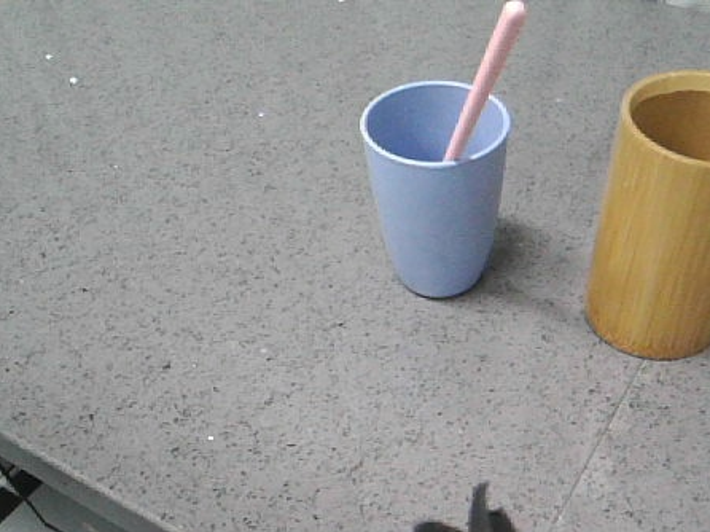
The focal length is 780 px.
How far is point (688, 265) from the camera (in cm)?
38.7
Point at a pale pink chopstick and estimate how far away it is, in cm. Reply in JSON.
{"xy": [503, 46], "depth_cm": 30.8}
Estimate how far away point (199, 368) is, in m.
0.44
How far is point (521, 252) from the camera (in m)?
0.50
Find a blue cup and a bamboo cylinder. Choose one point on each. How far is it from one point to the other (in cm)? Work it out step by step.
Blue cup: pixel (435, 203), depth ≈ 40.6 cm
Bamboo cylinder: pixel (704, 142), depth ≈ 41.7 cm
Gap across the image ≈ 14.6 cm
Depth gap = 41.7 − 40.6 = 1.1 cm
Straight-line distance = √(gap across the image² + depth gap²) = √(14.6² + 1.1²) = 14.6 cm
